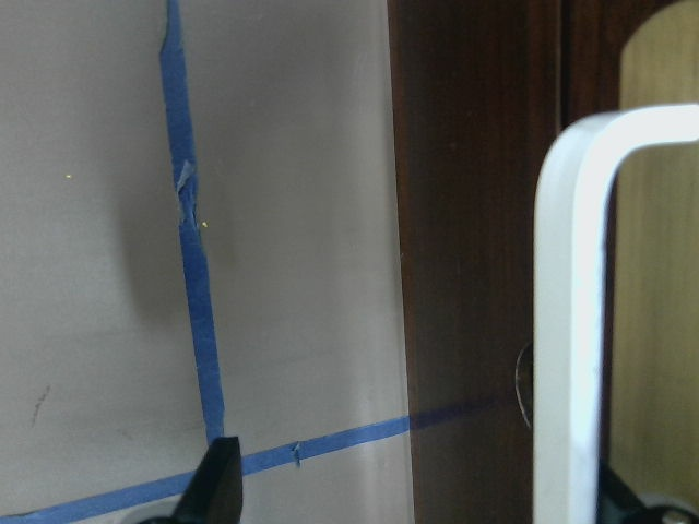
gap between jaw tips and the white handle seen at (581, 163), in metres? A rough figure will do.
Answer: 0.10 m
